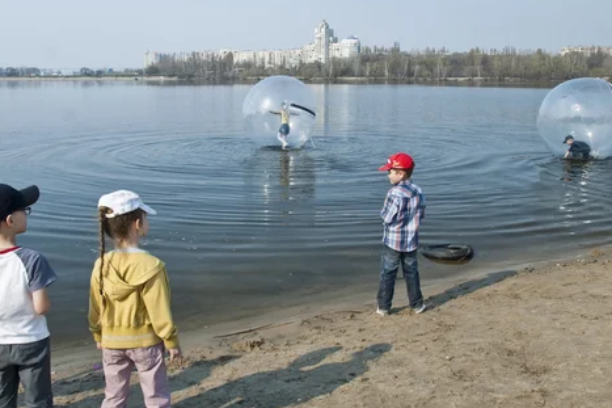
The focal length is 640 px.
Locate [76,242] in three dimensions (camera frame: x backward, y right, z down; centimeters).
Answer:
(-1132, -407, 68)

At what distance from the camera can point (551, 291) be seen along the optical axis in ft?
27.4

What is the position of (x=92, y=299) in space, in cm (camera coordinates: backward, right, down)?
(-436, -146, 66)

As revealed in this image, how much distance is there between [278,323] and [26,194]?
4.33 meters

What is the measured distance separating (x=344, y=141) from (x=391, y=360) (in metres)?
19.4

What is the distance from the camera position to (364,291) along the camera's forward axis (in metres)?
9.20

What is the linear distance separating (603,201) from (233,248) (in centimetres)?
933

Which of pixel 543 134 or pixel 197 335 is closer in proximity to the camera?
pixel 197 335

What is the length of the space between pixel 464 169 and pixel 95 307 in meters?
16.0

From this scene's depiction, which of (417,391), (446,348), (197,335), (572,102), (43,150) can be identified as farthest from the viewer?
(43,150)

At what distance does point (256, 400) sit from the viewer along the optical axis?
5380 millimetres

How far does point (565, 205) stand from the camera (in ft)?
48.3

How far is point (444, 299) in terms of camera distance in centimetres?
856

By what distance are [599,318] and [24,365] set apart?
5893mm

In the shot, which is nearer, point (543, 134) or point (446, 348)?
point (446, 348)

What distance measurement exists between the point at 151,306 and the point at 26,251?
877mm

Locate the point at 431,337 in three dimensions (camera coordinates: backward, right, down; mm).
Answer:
(-6804, 1346, 1431)

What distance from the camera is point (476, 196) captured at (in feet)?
50.7

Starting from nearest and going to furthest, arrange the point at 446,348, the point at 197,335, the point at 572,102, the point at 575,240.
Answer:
the point at 446,348 → the point at 197,335 → the point at 575,240 → the point at 572,102

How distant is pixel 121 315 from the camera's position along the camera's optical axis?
13.9ft

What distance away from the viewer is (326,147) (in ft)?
76.2

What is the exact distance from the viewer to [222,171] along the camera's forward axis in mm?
18274
